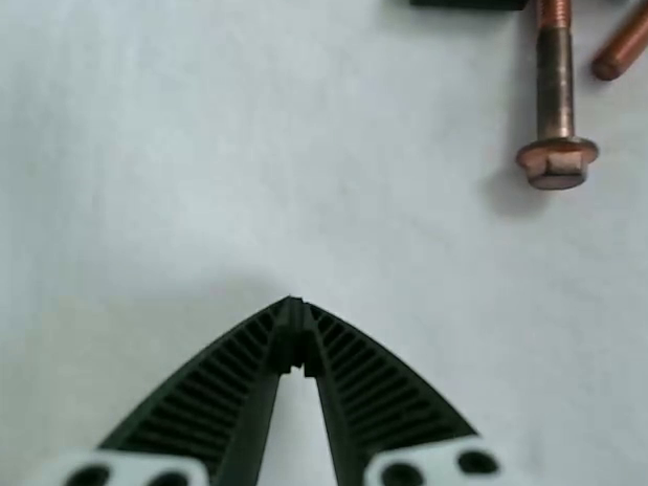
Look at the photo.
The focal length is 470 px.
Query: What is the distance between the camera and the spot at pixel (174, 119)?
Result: 15.3 cm
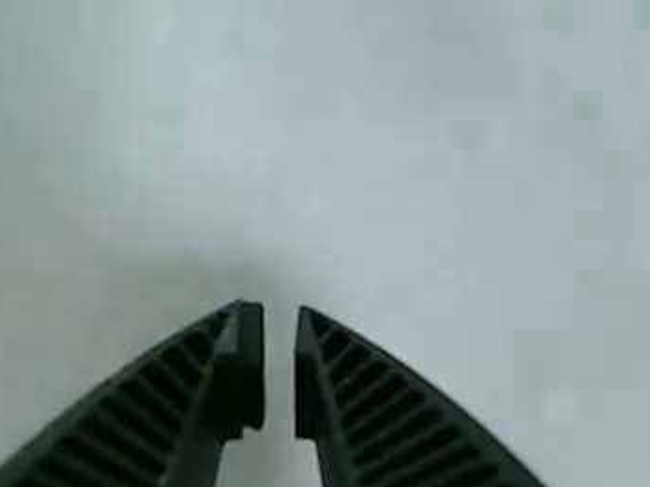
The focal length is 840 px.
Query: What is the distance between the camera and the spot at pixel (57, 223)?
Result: 15.2 cm
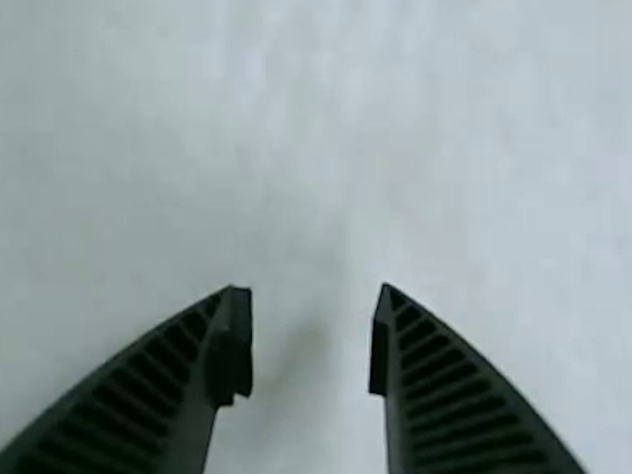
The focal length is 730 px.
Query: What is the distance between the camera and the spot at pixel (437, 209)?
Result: 14.3 cm
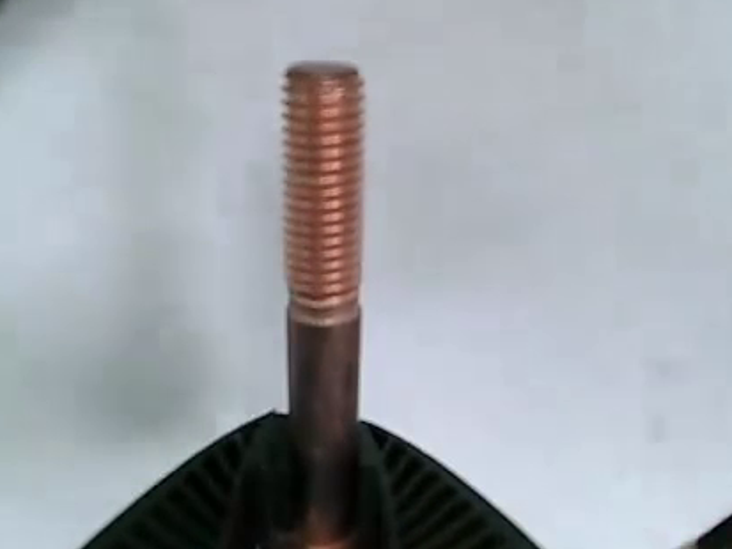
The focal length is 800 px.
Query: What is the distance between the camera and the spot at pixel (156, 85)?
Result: 12.6 cm
